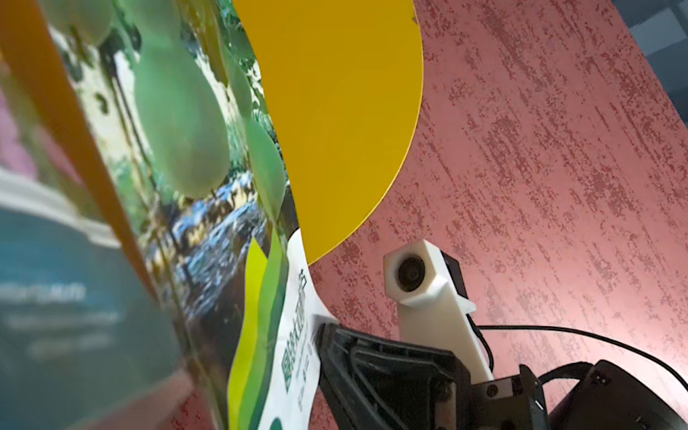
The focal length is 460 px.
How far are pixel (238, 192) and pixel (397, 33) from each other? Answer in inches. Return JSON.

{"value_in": 5.5}

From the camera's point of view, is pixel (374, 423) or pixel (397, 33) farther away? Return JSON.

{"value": "pixel (397, 33)"}

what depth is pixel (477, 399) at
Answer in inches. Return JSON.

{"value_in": 8.9}

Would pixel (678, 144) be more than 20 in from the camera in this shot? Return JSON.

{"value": true}

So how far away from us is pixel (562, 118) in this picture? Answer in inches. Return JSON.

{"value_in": 24.1}

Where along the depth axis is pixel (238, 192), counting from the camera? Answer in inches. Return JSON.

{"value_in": 4.7}

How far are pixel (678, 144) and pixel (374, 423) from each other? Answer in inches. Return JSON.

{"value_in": 25.4}

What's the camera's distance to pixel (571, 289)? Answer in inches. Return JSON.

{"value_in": 24.4}

